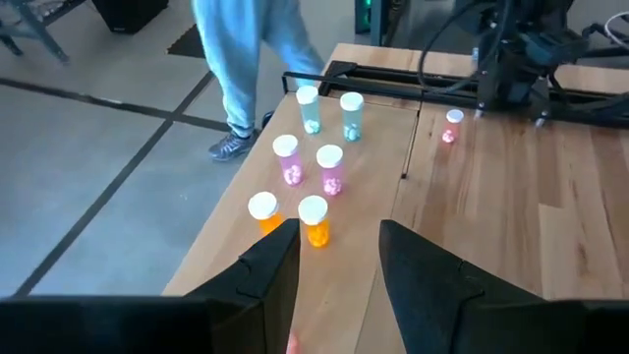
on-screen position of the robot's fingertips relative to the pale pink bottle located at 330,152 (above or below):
below
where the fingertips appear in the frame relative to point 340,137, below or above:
below
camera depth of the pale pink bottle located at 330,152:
323 millimeters
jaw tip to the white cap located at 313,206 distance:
178 millimeters
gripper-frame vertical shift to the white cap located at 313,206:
down 65 millimeters
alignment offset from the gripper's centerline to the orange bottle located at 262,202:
left 60 millimeters; down 65 millimeters
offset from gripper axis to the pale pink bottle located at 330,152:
right 3 millimeters; down 30 millimeters
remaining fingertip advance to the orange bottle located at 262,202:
174 millimeters
